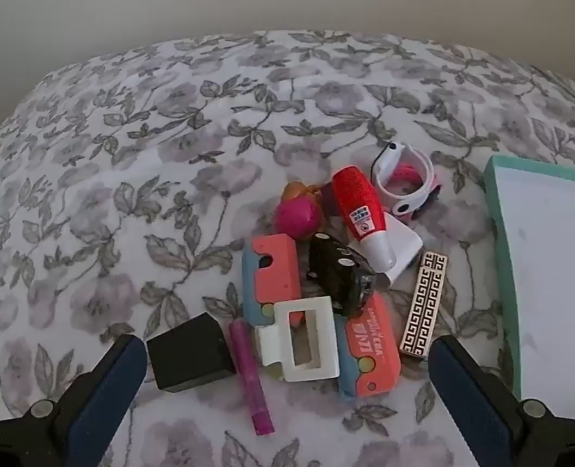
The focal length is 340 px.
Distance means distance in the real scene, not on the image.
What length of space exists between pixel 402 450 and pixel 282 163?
0.264 metres

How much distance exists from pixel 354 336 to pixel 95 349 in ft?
0.687

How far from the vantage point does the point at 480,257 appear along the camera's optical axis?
240 mm

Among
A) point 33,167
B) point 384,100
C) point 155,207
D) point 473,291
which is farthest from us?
point 33,167

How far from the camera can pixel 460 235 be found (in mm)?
252

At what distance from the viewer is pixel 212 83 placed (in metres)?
0.412

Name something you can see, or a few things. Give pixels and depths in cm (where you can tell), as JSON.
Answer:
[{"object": "white band", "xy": [401, 184]}, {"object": "floral bedspread", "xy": [178, 173], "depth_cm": 31.8}, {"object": "black toy car", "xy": [341, 274], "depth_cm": 19.5}, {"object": "gold patterned comb", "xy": [423, 306], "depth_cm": 21.2}, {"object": "purple marker", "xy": [253, 380], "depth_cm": 20.0}, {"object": "black cube", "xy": [189, 355], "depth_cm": 20.2}]

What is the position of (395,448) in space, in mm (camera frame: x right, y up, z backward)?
(71, -140, -178)

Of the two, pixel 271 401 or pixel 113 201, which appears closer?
pixel 271 401

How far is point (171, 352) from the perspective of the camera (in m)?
0.205

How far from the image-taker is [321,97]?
1.155ft

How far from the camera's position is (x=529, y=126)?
29.9cm

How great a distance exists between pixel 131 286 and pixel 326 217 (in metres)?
0.177

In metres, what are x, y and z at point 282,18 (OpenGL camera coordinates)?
(-0.008, 0.363, -0.481)

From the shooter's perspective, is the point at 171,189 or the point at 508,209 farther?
the point at 171,189

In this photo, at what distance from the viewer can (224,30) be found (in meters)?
0.515

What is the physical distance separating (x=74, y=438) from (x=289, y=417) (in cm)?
16.9

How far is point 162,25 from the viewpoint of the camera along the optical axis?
20.44 inches
